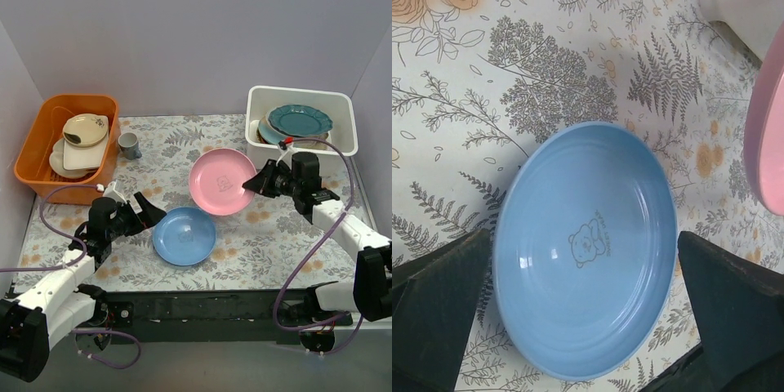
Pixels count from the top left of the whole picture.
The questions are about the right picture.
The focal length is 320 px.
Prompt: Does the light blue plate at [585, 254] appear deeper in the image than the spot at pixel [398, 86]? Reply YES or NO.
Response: YES.

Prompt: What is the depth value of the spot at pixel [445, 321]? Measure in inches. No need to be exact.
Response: 4 in.

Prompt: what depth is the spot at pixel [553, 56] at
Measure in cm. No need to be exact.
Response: 25 cm.

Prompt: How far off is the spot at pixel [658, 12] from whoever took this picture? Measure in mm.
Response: 351 mm.

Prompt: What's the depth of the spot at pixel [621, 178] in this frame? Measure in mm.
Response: 296 mm.

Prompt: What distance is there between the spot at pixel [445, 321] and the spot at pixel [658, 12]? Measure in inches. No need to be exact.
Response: 14 in.

